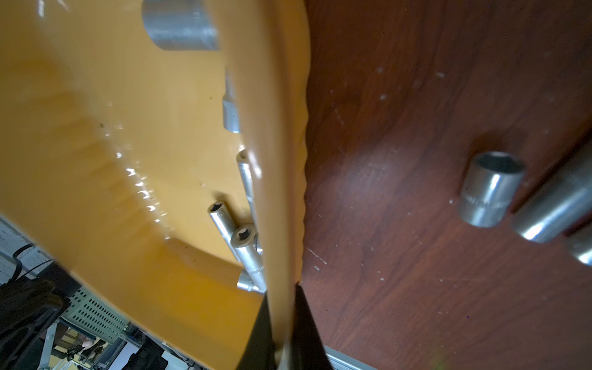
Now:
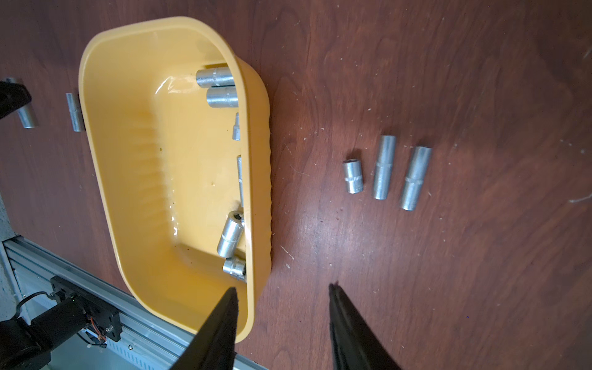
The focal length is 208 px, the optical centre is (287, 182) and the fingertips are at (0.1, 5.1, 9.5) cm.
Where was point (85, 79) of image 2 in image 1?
out of view
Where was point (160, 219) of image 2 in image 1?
[138, 221]
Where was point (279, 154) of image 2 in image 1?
[316, 126]
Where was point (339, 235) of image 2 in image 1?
[409, 255]
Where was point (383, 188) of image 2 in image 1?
[559, 227]
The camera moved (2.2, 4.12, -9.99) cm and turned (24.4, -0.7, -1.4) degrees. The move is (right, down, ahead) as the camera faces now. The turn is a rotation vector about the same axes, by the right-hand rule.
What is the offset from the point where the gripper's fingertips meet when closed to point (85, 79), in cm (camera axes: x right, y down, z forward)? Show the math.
In image 1: out of view, so can't triangulate
Depth by eye ~ 17.2 cm
Right of the camera ~ -16.8 cm
Down from the camera ~ -7.9 cm
From the fingertips = (right, down, depth) - fingertips = (-16.8, -7.9, 17.2) - (0.1, 5.1, 9.5) = (-16.9, -13.0, 7.7) cm
Between the fingers? no
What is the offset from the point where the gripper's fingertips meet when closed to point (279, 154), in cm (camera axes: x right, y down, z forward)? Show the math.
In image 1: (316, 126)
Lens distortion: small
Corrected for the turn = (316, 126) rotated by (-24.4, 0.7, 1.4) degrees = (318, 217)
Disparity in y = 217 - 154 = 63 px
Pixels from centre = 217 - 182 = 35 px
Depth = (focal length * move down - pixels from centre * move ahead) / disparity = (208 * 4.12 - 35 * (-9.99)) / 63 = (856.96 - (-349.65)) / 63 = 1206.61 / 63 = 19.2 cm
Right of the camera ~ -0.7 cm
Down from the camera ~ -2.4 cm
From the fingertips = (right, down, depth) - fingertips = (-0.7, -2.4, 19.2) - (0.1, 5.1, 9.5) = (-0.8, -7.5, 9.7) cm
Between the fingers? no
